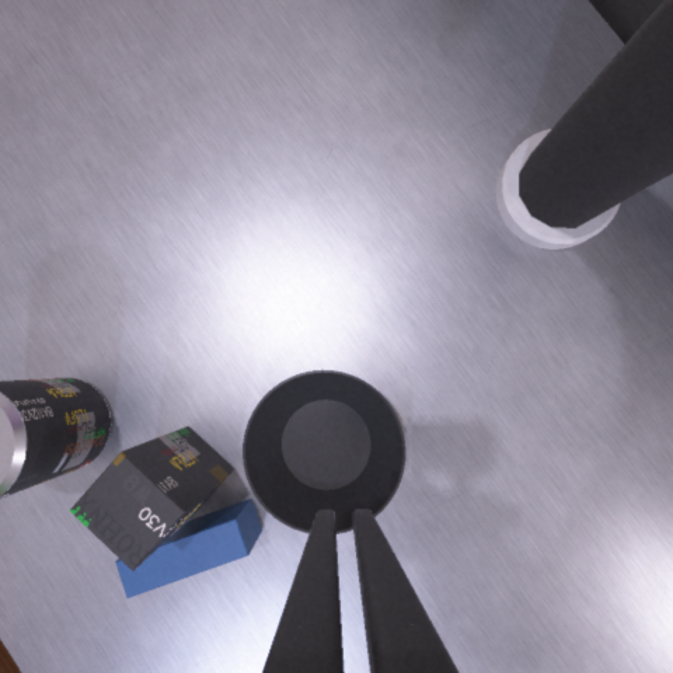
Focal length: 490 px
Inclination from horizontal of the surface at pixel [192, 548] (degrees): 0
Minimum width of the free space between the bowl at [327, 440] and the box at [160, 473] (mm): 17
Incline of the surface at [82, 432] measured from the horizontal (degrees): 90
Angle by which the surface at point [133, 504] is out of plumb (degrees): 90
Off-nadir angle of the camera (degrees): 4
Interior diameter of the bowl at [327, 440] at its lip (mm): 113
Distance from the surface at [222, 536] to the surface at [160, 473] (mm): 76
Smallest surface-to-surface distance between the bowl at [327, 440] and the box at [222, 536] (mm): 15
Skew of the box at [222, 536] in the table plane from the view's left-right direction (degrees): 20
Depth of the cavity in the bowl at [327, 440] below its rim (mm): 31
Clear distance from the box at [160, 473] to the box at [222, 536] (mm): 5
